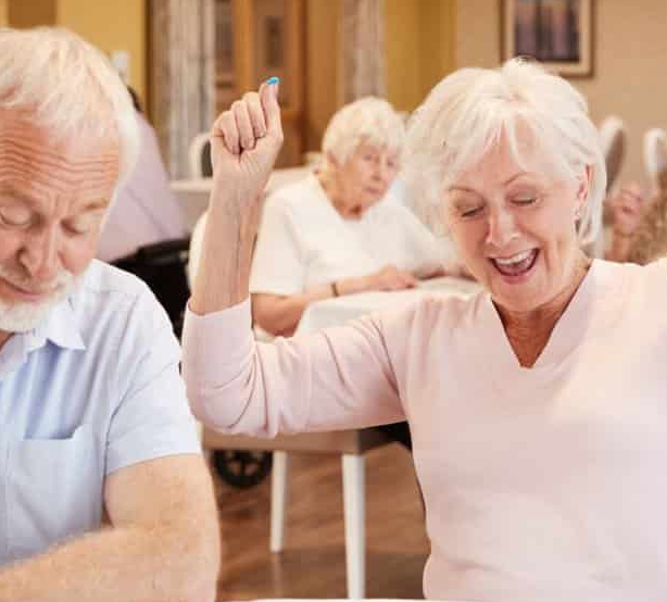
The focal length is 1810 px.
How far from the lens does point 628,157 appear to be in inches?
573

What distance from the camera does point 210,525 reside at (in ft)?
6.74

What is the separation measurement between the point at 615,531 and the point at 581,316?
27 cm

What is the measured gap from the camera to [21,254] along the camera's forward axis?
2.03 m

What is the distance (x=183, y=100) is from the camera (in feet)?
36.8

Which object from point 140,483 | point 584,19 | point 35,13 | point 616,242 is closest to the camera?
point 140,483

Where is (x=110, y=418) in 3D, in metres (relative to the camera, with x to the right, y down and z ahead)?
(-0.26, 0.14, 2.11)

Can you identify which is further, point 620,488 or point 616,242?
point 616,242

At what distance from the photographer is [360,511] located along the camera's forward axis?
426 centimetres

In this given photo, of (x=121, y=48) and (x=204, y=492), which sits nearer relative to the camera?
(x=204, y=492)

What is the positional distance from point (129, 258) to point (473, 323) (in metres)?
3.21

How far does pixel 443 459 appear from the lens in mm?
2280

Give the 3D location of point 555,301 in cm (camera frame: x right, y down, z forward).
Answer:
(28, 0, 230)

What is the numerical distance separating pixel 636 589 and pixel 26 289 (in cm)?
81

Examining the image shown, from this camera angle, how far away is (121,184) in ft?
6.97

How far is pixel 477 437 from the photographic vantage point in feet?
7.40

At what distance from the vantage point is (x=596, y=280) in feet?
7.51

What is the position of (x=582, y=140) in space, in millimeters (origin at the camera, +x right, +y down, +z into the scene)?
(319, -205, 2304)

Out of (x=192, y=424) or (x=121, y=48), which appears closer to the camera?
(x=192, y=424)

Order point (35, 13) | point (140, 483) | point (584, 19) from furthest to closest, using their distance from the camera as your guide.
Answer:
point (584, 19) → point (35, 13) → point (140, 483)

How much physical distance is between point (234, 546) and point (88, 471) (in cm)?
302

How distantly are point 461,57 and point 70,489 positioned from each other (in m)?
13.2

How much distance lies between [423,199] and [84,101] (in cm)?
52
